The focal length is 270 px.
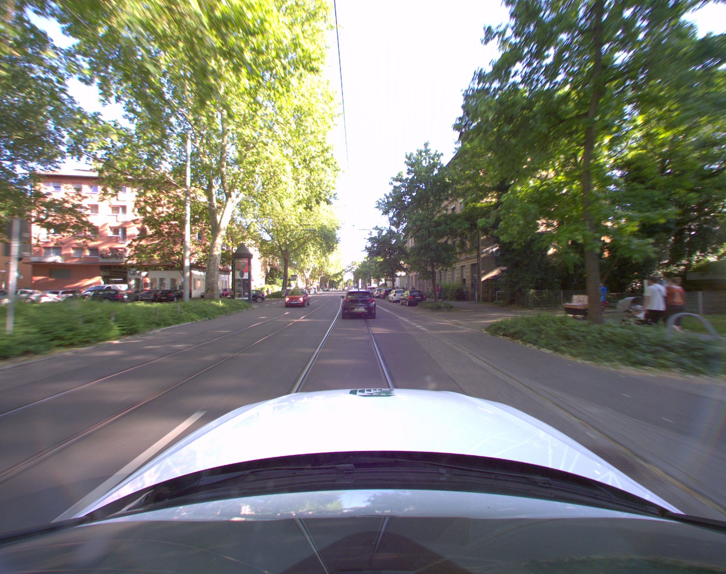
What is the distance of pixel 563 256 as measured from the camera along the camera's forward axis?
14.4 m

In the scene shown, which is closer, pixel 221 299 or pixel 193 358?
pixel 193 358

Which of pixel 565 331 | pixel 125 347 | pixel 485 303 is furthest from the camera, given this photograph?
pixel 485 303

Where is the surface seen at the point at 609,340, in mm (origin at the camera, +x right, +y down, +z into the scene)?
(5559, 1239, 6255)

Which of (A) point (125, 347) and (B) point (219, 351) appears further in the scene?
(A) point (125, 347)

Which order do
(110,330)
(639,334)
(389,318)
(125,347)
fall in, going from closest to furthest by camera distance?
(639,334)
(125,347)
(110,330)
(389,318)

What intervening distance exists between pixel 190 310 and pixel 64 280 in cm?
3785

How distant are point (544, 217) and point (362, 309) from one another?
8219 mm

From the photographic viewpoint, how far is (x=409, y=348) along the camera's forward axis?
683 centimetres

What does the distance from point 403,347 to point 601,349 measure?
4.31 meters

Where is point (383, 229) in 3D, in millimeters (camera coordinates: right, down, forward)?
(1872, -6614, 32917)

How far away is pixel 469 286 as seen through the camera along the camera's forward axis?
2637 cm

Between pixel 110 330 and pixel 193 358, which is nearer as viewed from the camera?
pixel 193 358

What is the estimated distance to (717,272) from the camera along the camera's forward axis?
17.9 meters

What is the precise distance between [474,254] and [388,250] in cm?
1502

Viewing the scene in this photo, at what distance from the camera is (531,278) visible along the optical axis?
698 inches

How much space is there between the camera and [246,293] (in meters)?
22.8

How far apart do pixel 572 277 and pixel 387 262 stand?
19619mm

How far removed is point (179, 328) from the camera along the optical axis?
11419 mm

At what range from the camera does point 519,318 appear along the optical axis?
9.05 metres

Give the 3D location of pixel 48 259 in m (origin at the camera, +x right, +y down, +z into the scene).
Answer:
(-40.32, -3.21, 34.29)

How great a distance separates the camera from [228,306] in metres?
17.7

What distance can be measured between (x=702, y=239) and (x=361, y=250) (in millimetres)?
30304
